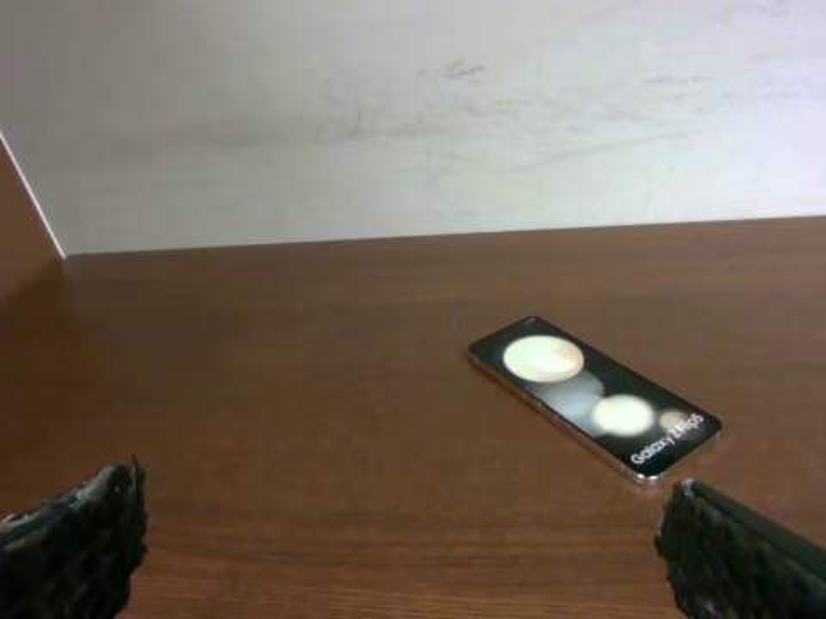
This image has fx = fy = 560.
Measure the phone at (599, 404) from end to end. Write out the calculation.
Real size ≈ 16.2 cm
Opposite edges: (485, 337), (686, 455)
Size in pixels = √((686 - 485)² + (455 - 337)²) = 233 px
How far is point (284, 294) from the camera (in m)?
0.55
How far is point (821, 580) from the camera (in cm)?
6.4
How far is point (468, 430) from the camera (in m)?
0.36
